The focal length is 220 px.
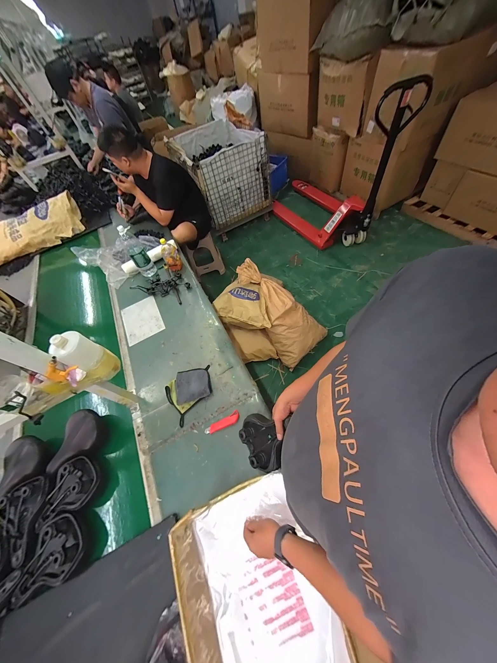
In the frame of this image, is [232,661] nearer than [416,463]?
No

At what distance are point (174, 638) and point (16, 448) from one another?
2.852 feet

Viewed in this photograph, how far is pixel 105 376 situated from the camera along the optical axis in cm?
76.5

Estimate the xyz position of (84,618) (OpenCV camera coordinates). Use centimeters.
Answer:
(-47.6, 83.2, 63.3)

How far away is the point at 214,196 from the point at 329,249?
1.320 m

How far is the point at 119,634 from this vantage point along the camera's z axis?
596 millimetres

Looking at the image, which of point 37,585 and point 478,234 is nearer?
point 37,585

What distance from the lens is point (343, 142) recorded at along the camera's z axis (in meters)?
2.139

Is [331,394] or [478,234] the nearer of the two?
[331,394]

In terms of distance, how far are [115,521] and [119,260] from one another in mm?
1404

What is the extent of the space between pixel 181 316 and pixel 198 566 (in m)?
0.978

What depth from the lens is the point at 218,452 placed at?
826 millimetres

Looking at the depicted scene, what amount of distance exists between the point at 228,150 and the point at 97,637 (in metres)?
2.948

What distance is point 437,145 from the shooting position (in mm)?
1825

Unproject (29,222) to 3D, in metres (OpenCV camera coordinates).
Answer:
(-1.658, -0.820, 1.649)

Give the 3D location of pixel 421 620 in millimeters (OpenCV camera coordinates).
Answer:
(129, 215, 163)

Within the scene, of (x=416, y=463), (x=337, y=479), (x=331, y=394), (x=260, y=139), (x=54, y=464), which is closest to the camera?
(x=416, y=463)

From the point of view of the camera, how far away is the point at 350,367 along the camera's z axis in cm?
27.9

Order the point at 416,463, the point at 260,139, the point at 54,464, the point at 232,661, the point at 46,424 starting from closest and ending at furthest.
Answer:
the point at 416,463
the point at 232,661
the point at 54,464
the point at 46,424
the point at 260,139

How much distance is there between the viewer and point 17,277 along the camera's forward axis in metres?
1.645

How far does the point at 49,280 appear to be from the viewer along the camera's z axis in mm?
1974

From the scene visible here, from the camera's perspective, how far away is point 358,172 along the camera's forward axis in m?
2.212

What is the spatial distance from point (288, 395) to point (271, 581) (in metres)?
0.488
